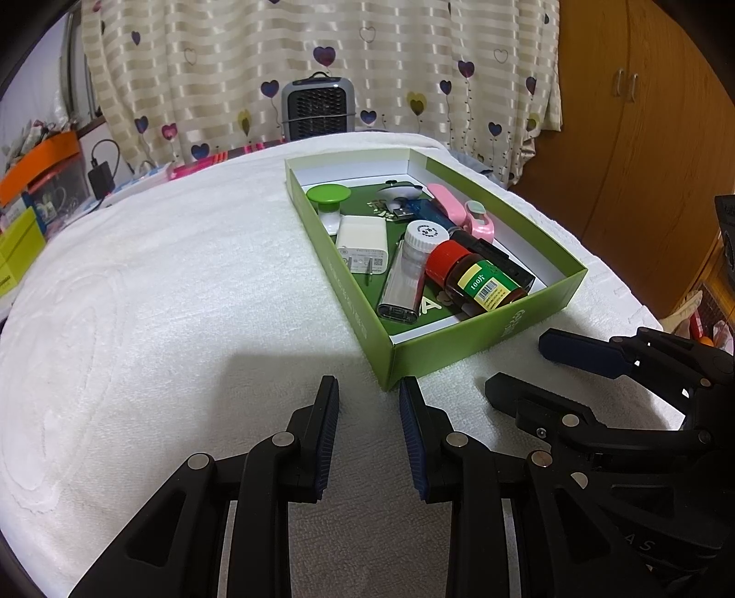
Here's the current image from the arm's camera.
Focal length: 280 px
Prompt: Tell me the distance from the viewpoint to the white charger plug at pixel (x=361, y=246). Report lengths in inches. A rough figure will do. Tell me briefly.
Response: About 7 inches from the camera.

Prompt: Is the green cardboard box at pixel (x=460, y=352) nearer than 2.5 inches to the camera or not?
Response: no

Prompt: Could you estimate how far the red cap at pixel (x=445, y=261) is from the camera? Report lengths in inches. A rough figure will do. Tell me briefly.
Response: It's 6 inches away.

